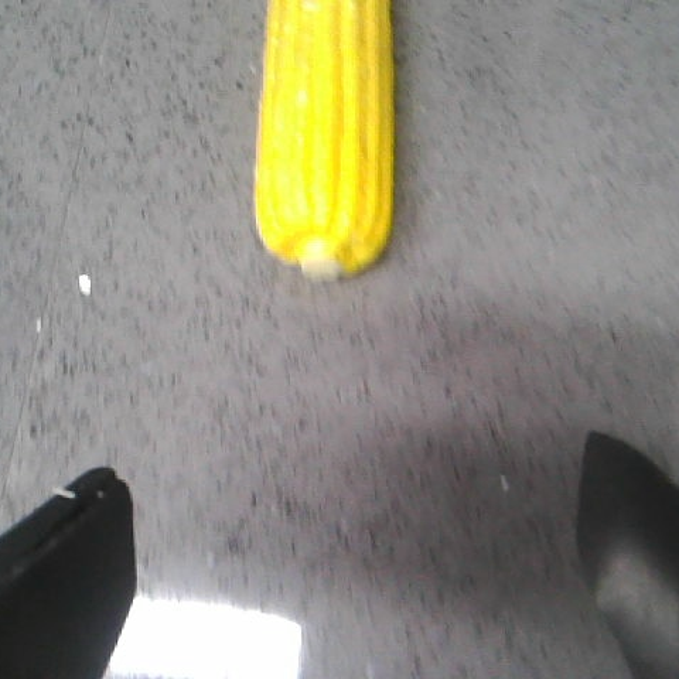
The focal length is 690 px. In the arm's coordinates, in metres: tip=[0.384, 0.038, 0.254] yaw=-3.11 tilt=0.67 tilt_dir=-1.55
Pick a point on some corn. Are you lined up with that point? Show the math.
Corn: pixel (326, 123)
Where the gripper would land if lowered vertically: (363, 532)
Offset right in the image ≈ -0.010 m
Offset up in the image ≈ 0.133 m
Image right, in the arm's axes = (cos(yaw), sin(yaw)) = (cos(-3.11), sin(-3.11)) = (-1.000, -0.032)
Image up, in the arm's axes = (-sin(yaw), cos(yaw)) = (0.032, -1.000)
Move = offset right × image right + offset up × image up = -0.010 × (-1.000, -0.032) + 0.133 × (0.032, -1.000) = (0.014, -0.133) m
Goal = tip + move = (0.384, 0.038) + (0.014, -0.133) = (0.398, -0.095) m
Length of the move = √(0.014² + (-0.133)²) = 0.134 m
Lined up (within 0.02 m)? 0.134 ≥ 0.02, so no
